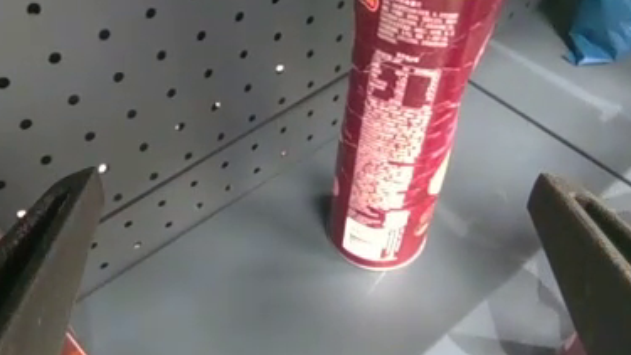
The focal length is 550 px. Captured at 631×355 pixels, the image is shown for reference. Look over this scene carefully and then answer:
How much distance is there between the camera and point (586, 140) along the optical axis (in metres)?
0.454

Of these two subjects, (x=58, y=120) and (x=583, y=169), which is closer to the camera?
(x=58, y=120)

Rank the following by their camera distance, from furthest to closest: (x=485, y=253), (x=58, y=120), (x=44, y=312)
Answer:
(x=485, y=253)
(x=58, y=120)
(x=44, y=312)

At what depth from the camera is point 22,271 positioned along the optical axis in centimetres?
8.7

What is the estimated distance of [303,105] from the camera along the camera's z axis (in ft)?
1.342

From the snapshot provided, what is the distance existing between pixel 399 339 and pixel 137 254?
17.9 centimetres

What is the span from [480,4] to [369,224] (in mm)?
145

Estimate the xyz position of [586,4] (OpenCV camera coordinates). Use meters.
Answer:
(0.219, -0.140, 0.483)

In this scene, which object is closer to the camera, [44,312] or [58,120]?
[44,312]

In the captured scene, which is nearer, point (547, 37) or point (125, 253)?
point (125, 253)

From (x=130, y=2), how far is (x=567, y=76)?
0.387 m

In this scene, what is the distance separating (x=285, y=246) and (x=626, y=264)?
28.7 cm

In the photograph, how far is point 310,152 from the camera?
0.435 m

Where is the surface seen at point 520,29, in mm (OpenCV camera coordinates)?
(188, -136, 544)

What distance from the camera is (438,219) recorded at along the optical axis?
15.41 inches

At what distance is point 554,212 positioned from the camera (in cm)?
11.8

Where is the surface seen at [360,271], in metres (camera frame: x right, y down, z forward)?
(0.028, 0.062, 0.362)

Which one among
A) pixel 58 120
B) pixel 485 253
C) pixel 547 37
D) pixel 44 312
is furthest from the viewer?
pixel 547 37

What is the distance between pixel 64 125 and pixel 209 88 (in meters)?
0.091

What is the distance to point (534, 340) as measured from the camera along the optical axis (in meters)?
0.337

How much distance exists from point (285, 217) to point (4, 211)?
0.180 metres

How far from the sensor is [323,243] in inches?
14.81

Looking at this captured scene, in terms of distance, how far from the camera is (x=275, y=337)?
1.075ft
